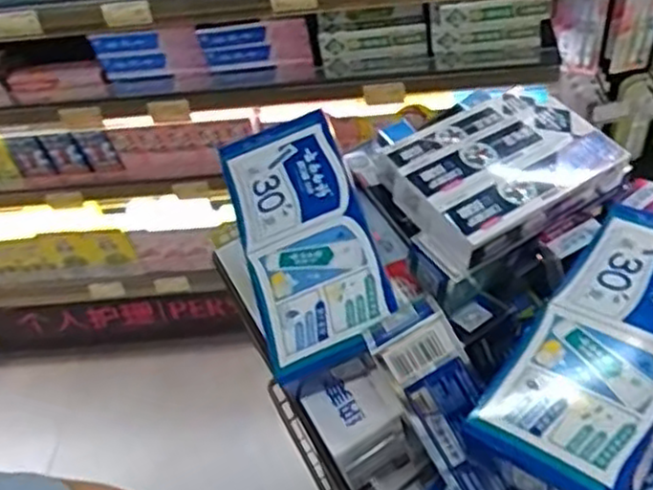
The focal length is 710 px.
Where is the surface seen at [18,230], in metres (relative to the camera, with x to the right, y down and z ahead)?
(-0.601, -0.037, 1.496)

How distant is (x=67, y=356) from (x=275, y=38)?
3.530 feet

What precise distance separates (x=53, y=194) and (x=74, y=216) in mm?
57

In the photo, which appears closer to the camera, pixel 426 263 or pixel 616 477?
pixel 616 477

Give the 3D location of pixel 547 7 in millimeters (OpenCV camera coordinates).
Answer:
(344, -370, 1038)

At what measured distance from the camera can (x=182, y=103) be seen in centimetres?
119.9

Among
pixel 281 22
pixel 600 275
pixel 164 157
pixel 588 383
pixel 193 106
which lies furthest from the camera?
pixel 164 157

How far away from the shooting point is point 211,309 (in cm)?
172.8

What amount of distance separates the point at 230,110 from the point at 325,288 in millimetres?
715

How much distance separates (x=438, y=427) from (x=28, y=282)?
131.6 cm

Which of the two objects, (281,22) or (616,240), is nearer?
(616,240)

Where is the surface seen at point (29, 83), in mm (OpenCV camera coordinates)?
(-480, -270, 1211)

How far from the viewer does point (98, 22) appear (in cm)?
110.0

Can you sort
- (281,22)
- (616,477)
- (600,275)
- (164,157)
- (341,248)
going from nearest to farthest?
(616,477) < (600,275) < (341,248) < (281,22) < (164,157)

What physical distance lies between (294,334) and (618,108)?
1007 millimetres

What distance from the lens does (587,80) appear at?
1.355 metres

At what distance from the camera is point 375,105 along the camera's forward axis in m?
1.203

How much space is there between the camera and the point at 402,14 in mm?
1075

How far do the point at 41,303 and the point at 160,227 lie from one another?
0.391 m

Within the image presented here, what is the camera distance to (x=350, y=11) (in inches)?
42.27

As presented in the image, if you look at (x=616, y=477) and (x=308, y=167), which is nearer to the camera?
(x=616, y=477)

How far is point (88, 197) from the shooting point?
4.754 ft

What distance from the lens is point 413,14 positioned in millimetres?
1072
